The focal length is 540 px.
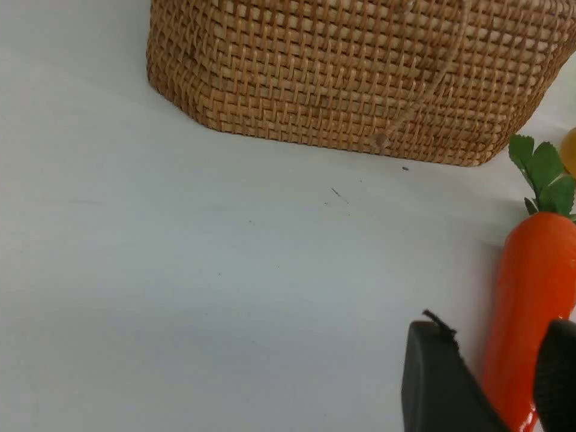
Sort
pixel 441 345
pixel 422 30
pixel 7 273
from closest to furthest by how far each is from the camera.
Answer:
1. pixel 441 345
2. pixel 7 273
3. pixel 422 30

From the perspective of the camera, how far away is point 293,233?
0.946 ft

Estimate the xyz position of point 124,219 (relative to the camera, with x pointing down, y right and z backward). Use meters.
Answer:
(0.002, -0.079, -0.261)

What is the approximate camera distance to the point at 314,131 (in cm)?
33.7

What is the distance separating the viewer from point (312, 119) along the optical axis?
331 mm

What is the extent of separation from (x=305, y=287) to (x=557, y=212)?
0.532ft

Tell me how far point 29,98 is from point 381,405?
0.249 metres

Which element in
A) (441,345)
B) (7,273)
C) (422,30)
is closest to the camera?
(441,345)

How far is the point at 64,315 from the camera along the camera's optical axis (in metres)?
0.215

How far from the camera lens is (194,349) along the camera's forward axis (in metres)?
0.221

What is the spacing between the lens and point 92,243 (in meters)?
0.245

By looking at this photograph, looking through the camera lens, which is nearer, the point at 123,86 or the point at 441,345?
the point at 441,345

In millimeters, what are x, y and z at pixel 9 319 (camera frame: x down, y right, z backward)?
(40, -106, -207)

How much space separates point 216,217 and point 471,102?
0.166m

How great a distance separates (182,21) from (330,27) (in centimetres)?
8.2

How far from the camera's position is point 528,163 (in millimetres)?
338

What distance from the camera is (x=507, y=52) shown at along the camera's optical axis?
11.89 inches

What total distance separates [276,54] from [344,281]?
0.423 ft

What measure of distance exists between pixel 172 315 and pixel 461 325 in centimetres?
14.5

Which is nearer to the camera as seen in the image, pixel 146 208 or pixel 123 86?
pixel 146 208

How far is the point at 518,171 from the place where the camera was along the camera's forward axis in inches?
15.87

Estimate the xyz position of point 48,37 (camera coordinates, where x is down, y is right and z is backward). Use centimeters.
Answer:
(-11.7, -15.7, -35.7)
